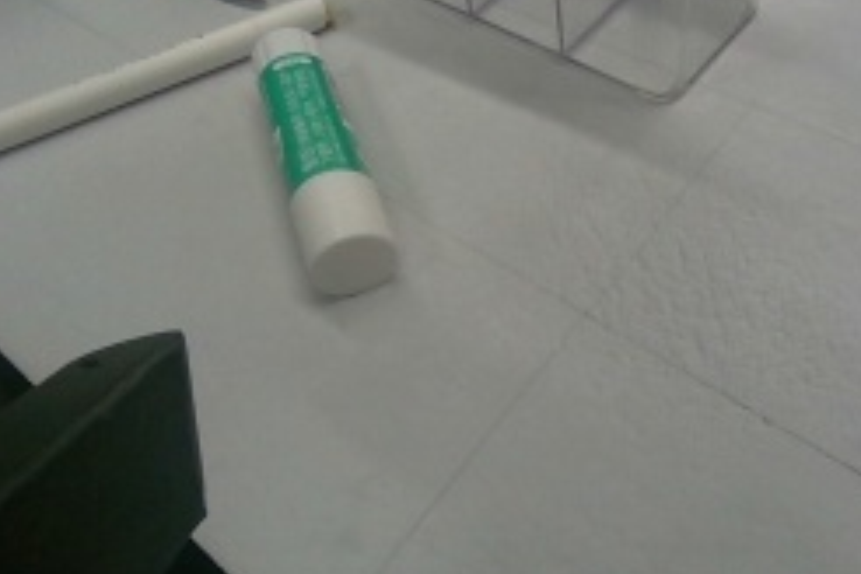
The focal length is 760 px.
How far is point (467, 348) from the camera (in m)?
0.21
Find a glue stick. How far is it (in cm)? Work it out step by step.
Pixel: (348, 246)
Opposite edges: (285, 172), (355, 148)
Span in the image = sqrt((355 - 285)^2 + (172 - 148)^2) = 74 px
Physical span ≈ 2.1 cm
Depth = focal length * physical span / span in the image = 760 * 2.1 / 74 = 21.6 cm
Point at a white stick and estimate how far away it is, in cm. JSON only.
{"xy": [68, 106], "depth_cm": 27.1}
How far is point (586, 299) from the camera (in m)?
0.21
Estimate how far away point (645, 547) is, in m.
0.18
